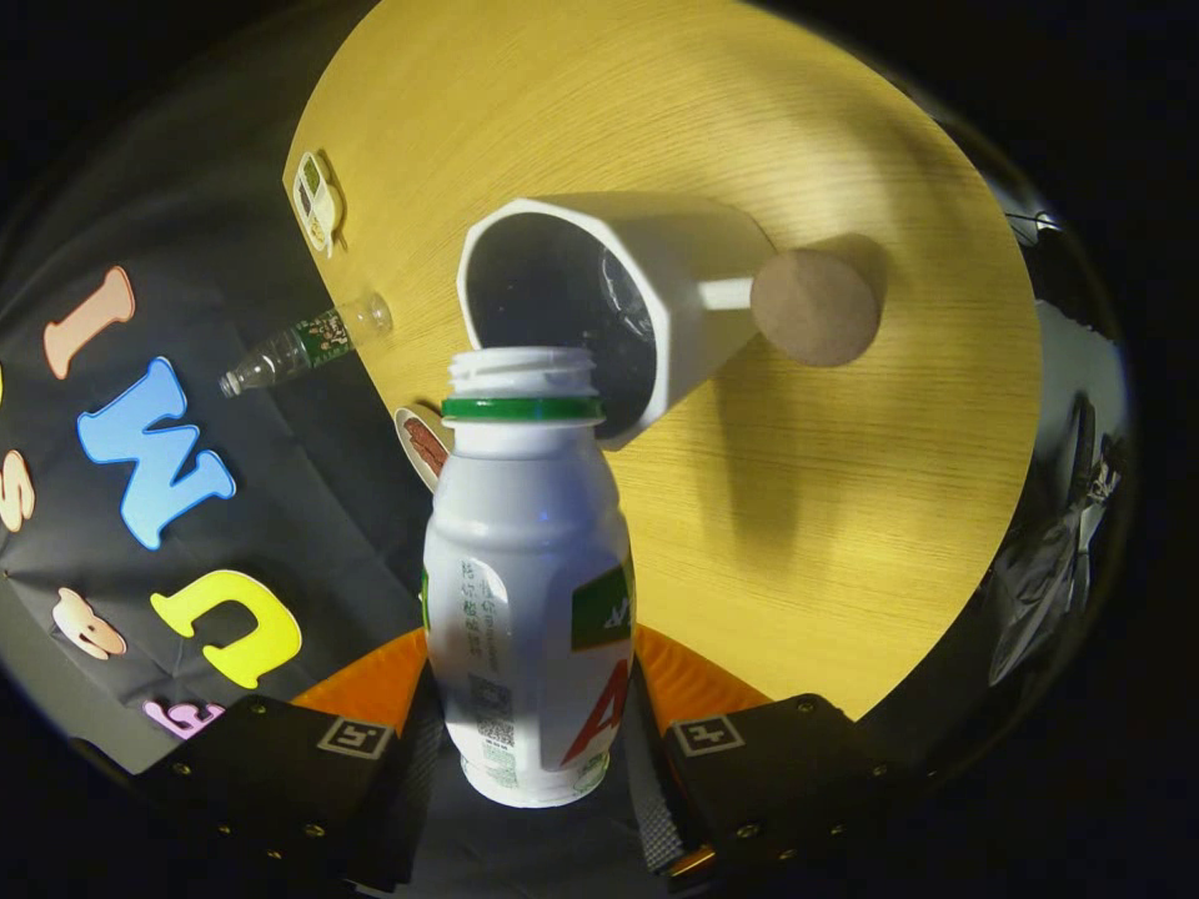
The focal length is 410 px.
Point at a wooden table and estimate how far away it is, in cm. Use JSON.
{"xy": [853, 523], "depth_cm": 21.8}
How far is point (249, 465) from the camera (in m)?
0.640
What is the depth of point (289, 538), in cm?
68.6
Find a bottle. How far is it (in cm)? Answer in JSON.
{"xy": [528, 586], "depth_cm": 8.1}
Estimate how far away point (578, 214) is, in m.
0.089
